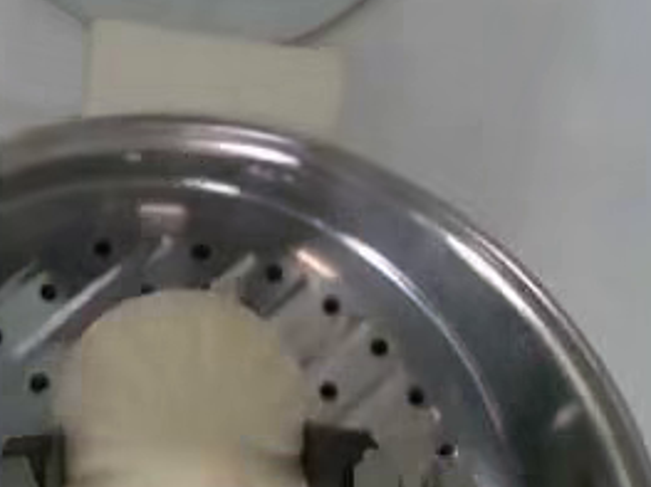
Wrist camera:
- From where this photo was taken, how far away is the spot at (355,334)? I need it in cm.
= 29.5
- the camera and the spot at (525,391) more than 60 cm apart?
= no
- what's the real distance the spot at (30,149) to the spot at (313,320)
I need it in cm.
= 11.4
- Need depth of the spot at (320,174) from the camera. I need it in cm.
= 26.8
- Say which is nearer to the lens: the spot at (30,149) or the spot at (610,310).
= spot at (30,149)
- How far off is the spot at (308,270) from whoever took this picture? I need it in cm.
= 29.2
